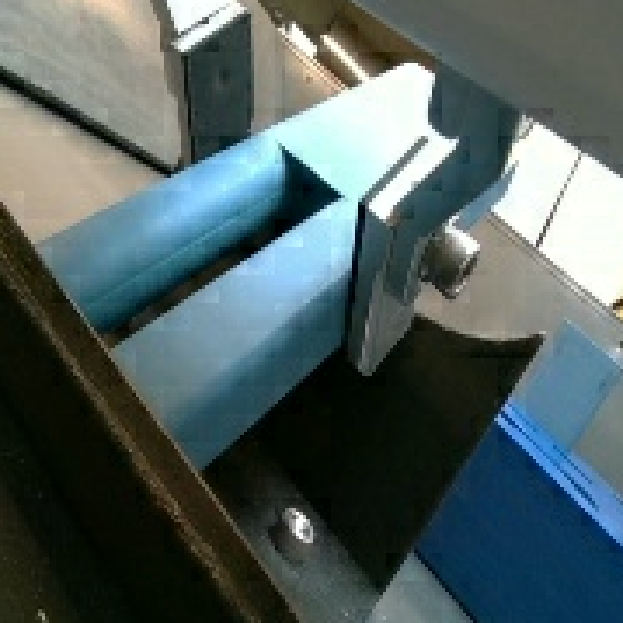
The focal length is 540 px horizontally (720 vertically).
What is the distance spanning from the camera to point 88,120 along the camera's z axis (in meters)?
0.35

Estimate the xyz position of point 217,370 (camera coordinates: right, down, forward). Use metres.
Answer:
(-0.017, 0.008, 0.097)

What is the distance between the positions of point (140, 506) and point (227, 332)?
0.04m

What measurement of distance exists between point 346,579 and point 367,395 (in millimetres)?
38

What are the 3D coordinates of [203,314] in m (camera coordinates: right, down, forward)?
(-0.021, 0.001, 0.103)

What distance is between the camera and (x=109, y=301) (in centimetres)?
11.0

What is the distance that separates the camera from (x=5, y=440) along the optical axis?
10.4 centimetres

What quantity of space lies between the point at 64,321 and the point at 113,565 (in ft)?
0.12

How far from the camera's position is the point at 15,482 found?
98 millimetres

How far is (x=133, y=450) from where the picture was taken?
0.214 feet

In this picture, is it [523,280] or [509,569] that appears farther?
[523,280]

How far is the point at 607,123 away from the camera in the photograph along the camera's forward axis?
0.06 meters

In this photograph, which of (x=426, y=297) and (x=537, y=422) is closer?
(x=537, y=422)

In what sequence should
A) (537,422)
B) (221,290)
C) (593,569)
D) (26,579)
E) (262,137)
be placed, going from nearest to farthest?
(26,579) → (221,290) → (262,137) → (593,569) → (537,422)

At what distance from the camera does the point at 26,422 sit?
0.10 meters

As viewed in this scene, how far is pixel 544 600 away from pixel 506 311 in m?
0.39

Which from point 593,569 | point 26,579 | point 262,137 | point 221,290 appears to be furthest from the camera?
point 593,569

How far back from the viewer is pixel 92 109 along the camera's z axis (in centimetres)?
35.4

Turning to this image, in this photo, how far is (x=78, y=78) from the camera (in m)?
0.35

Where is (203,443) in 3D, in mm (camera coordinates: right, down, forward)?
(-20, 19, 99)

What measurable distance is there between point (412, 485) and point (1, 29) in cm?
29.3

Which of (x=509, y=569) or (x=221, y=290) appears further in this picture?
(x=509, y=569)

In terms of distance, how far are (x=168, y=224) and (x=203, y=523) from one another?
0.07 metres
